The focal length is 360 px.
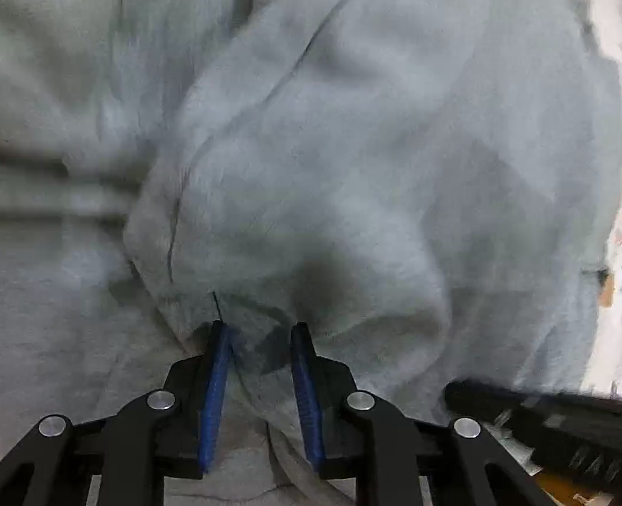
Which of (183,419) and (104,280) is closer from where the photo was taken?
(183,419)

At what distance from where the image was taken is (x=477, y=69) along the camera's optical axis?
158mm

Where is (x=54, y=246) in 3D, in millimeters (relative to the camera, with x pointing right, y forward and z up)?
(-91, 102, 2)

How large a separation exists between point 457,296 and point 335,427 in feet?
0.366

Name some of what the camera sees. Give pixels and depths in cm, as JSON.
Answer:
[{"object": "grey garment", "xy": [373, 114], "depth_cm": 13.5}, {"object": "light grey-blue garment", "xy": [373, 148], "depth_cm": 13.8}]

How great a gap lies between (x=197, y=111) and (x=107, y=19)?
5.5cm

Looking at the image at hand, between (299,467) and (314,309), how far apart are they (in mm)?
75

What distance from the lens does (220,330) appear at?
11.5 cm

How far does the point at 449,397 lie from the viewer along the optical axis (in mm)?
156

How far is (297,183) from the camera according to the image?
126 mm

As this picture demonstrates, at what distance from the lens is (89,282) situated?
0.108m

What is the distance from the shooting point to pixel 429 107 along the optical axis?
14.8cm

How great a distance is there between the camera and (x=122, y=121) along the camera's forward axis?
4.16 inches

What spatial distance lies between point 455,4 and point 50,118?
0.204 m

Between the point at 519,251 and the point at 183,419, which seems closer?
the point at 183,419

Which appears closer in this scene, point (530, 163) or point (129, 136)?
point (129, 136)

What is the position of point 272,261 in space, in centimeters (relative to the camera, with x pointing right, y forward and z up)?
(-1.4, 12.7, -0.3)

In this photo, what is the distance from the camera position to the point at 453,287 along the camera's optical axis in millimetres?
162
